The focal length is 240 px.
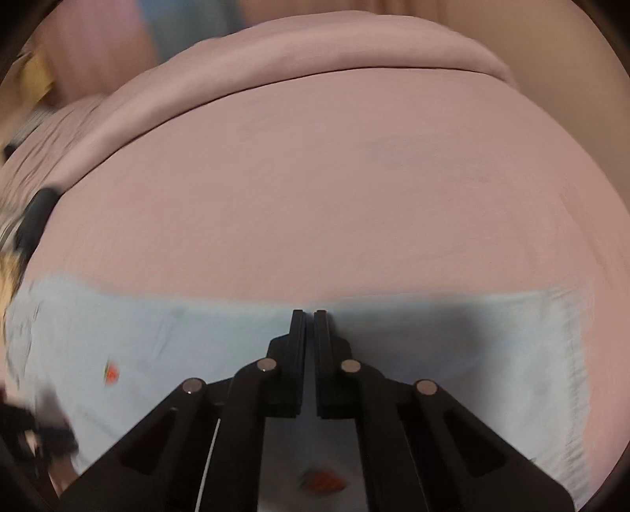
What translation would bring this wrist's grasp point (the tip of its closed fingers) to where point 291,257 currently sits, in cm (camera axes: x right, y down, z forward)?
(-1.6, -3.6, 0.9)

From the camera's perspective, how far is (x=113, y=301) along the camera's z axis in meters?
0.146

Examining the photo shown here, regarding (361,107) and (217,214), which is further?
(361,107)

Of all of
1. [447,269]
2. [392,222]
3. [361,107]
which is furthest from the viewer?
[361,107]

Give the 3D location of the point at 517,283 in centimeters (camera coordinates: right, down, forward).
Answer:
(11.4, 1.6, 10.1)

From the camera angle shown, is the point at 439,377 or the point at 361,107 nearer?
the point at 439,377

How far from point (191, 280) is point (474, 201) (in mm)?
196

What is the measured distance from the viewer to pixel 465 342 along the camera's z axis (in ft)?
0.311

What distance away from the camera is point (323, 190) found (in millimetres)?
163

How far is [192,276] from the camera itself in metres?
0.145

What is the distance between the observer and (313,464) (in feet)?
0.260

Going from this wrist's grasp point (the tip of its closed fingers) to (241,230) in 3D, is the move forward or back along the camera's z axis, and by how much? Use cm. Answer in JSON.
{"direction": "forward", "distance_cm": 2.8}

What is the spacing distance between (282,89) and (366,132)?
0.591 ft

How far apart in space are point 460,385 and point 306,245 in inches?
4.46

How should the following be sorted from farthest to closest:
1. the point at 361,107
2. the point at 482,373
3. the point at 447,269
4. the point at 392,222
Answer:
the point at 361,107 > the point at 392,222 > the point at 447,269 > the point at 482,373

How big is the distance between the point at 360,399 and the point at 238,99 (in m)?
0.384

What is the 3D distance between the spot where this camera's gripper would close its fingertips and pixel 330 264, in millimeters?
33

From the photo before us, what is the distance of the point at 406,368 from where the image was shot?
9.8 centimetres

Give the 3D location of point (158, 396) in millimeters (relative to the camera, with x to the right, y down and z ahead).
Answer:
(-95, 84, 103)

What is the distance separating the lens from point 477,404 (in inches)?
3.23

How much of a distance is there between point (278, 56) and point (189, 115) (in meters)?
0.178

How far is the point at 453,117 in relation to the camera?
0.191 meters

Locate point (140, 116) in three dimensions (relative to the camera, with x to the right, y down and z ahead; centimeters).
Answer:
(-30.5, -24.1, 28.0)

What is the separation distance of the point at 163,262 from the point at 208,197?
65 millimetres

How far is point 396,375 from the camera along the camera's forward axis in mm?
98

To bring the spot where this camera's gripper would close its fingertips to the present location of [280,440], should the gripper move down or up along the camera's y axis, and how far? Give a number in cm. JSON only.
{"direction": "down", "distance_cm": 4.8}
